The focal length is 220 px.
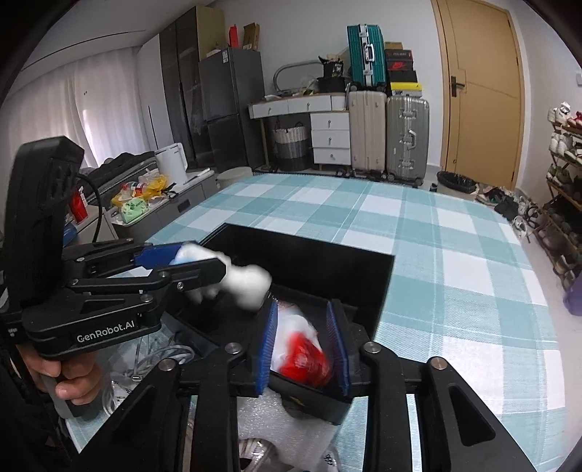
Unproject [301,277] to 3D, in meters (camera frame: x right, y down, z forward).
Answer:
(-0.001, 0.025, 0.221)

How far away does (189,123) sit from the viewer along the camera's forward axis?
220.2 cm

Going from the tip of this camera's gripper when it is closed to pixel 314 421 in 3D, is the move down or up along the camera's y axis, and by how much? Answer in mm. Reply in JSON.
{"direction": "down", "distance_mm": 66}

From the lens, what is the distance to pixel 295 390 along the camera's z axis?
0.326ft

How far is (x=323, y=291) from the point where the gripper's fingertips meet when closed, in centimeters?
9.2

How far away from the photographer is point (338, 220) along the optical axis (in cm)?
35.9

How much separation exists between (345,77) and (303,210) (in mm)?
1747

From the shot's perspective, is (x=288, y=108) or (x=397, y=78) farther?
(x=288, y=108)

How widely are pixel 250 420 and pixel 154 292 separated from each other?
0.297ft

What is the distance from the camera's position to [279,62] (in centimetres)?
172.6

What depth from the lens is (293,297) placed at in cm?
23.2

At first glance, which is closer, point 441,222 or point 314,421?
point 314,421

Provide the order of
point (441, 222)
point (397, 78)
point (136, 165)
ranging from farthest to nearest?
point (136, 165)
point (397, 78)
point (441, 222)

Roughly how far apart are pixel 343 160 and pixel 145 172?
1.686 metres

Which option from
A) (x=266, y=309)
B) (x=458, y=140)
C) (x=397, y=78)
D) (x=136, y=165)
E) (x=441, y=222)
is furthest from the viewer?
(x=458, y=140)

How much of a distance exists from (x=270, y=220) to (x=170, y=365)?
0.333 m

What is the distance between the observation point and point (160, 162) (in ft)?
2.876

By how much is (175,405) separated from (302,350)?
0.096 meters

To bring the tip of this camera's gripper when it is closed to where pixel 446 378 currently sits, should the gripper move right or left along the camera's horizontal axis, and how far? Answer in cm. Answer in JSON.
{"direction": "right", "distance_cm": 4.7}

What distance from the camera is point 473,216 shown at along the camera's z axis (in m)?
0.344

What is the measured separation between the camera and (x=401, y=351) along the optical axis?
0.558 feet

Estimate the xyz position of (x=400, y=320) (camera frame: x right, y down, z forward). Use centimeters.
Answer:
(9.7, 6.7, 19.7)

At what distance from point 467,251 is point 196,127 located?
9.513ft

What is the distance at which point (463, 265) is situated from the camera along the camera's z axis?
0.804 ft

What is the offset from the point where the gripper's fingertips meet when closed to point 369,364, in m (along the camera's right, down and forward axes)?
(0.023, 0.003, -0.061)

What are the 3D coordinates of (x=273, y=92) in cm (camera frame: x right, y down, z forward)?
(-31.5, -174.7, 198.3)

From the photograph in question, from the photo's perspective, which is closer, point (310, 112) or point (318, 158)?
point (310, 112)
